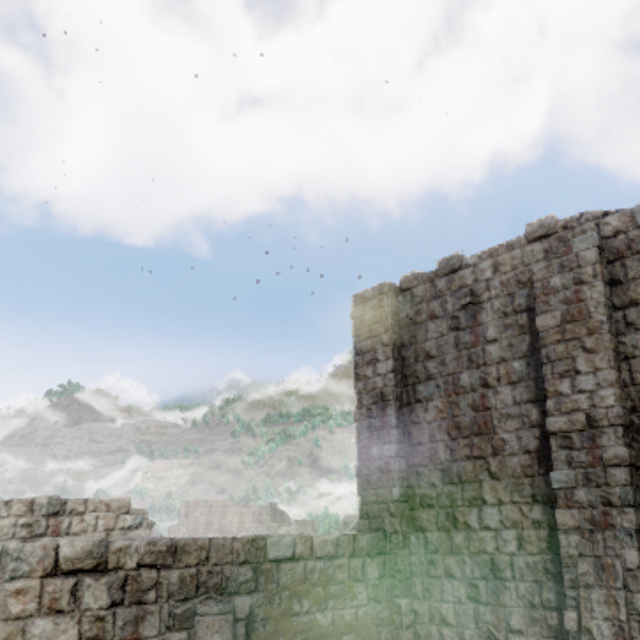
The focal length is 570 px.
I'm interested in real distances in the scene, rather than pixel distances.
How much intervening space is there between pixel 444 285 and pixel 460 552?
5.92 meters

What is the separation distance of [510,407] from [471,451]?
50.4 inches

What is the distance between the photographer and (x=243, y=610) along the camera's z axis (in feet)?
29.3

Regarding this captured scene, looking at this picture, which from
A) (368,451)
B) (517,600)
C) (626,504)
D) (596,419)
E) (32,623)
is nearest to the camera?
(32,623)

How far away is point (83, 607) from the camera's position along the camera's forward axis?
7708 mm

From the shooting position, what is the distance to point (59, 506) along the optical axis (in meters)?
11.6

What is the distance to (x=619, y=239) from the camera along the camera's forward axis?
10.2 m

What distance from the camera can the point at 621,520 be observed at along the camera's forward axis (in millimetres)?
8531

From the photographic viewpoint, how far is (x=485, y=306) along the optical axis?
39.5 feet

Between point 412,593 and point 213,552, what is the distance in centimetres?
503

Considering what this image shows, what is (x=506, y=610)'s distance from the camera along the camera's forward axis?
393 inches

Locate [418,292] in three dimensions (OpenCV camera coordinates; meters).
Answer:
(2.43, -0.60, 13.60)

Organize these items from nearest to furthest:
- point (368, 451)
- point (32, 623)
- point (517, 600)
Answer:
point (32, 623) < point (517, 600) < point (368, 451)

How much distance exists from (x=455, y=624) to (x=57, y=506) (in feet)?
27.6

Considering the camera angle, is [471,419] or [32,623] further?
[471,419]

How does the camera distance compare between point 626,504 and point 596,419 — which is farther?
point 596,419

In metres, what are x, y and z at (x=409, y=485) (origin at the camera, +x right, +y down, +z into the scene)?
(2.08, 3.82, 12.47)

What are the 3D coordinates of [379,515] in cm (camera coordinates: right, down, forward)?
(140, 451, 1249)

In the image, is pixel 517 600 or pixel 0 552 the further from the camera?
pixel 517 600

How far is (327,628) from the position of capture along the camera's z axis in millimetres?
10214

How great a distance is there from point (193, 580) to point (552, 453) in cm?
650

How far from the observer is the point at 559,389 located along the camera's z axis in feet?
32.5

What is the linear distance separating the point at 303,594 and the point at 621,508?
5800 mm
